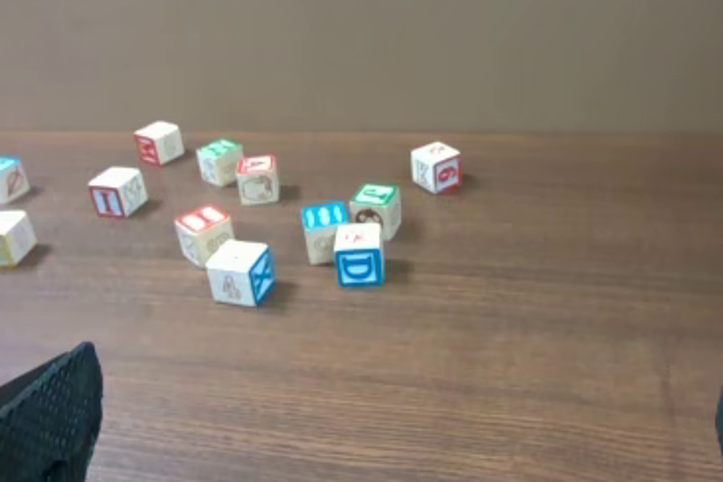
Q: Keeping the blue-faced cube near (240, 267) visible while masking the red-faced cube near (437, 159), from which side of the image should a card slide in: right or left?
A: right
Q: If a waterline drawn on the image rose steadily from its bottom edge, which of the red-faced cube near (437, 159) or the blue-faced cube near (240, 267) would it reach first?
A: the blue-faced cube
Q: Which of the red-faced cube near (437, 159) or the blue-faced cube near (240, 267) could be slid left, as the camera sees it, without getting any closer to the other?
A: the blue-faced cube
